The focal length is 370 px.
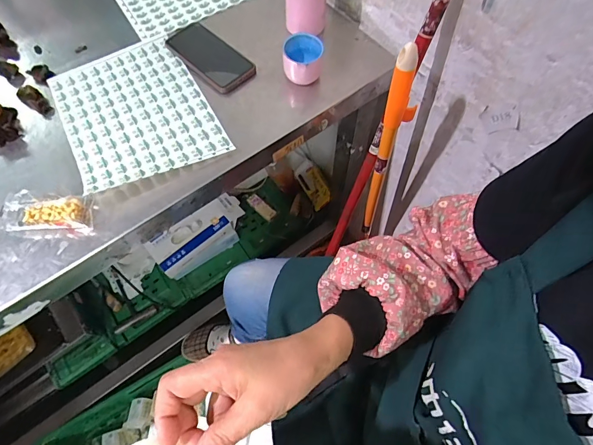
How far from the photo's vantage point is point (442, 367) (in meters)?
0.328

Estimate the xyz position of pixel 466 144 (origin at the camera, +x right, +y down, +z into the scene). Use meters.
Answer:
(0.283, -0.130, 0.609)

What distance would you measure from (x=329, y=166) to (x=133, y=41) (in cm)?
63.5

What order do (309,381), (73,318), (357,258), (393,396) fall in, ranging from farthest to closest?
1. (73,318)
2. (393,396)
3. (357,258)
4. (309,381)

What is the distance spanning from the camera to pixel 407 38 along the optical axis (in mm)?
599

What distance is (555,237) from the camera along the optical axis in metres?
0.251

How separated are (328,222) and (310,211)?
0.062 metres

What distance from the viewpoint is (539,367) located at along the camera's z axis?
240 millimetres

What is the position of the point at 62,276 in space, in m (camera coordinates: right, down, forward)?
(-0.310, 0.071, 0.486)

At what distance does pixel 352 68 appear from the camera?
601 millimetres

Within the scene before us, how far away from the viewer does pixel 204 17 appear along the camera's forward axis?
2.189 ft

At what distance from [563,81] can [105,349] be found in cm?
110.7

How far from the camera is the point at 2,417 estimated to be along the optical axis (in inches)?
37.72

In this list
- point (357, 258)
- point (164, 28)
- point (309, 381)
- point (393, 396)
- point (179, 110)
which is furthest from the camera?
point (164, 28)

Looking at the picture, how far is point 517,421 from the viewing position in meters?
0.251

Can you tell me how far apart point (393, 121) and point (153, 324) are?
83.5 cm

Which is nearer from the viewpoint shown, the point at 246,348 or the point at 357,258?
the point at 246,348

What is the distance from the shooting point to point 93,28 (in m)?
0.665

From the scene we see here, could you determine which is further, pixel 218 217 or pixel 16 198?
pixel 218 217

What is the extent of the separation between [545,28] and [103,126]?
60.0 centimetres

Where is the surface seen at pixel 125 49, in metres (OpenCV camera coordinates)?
(-0.292, -0.296, 0.628)

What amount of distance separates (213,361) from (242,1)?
0.657 meters

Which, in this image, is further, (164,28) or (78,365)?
(78,365)
